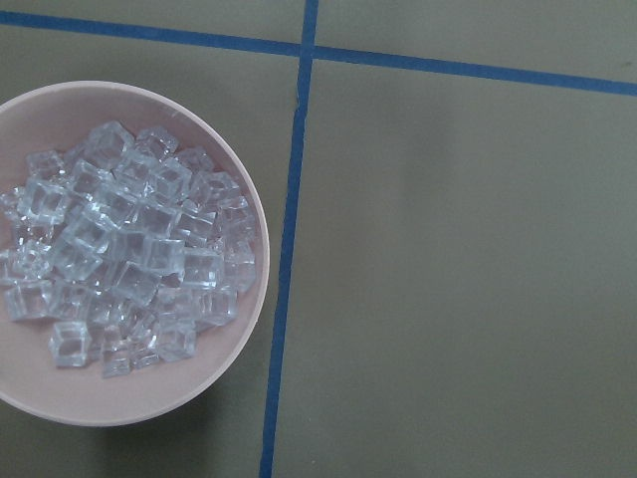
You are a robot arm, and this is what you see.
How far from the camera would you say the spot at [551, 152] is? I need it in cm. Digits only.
37.7
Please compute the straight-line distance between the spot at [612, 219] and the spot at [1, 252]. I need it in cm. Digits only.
46.6
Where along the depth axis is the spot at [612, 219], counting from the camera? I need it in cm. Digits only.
38.2
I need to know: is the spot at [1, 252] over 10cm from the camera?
yes
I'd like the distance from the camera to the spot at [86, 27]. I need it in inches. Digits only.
14.0
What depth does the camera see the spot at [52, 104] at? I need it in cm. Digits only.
27.6
